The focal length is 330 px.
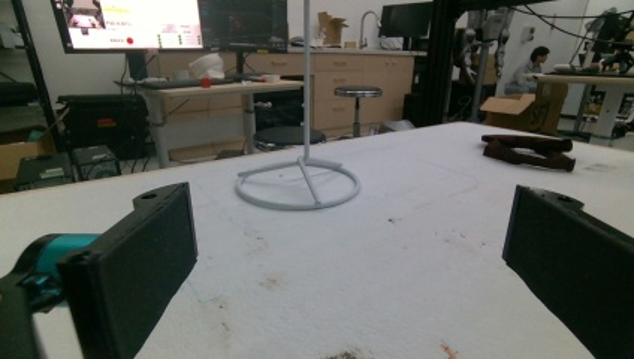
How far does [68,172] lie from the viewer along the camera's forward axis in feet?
4.109

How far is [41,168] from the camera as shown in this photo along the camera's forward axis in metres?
1.293

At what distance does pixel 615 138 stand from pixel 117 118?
317.2cm

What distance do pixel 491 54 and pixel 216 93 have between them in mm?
3291

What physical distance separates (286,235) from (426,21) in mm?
3811

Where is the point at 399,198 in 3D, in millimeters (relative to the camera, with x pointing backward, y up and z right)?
(-333, -19, 85)

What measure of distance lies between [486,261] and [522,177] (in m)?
0.219

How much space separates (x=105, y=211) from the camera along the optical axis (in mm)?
298

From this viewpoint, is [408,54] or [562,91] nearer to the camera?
[562,91]

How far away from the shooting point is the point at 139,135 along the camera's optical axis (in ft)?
7.942

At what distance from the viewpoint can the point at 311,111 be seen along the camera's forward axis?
3.059 m

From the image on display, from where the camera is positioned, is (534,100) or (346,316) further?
(534,100)

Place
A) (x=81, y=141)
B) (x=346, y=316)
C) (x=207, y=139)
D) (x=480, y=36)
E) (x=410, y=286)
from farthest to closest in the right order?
1. (x=480, y=36)
2. (x=81, y=141)
3. (x=207, y=139)
4. (x=410, y=286)
5. (x=346, y=316)

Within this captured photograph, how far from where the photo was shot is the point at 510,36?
11.802 ft

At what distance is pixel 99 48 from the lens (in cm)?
137.5

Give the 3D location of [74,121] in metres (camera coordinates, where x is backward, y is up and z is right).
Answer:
(-2.239, 0.401, -1.692)

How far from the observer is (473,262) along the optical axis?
0.230 meters

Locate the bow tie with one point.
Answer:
(528, 151)
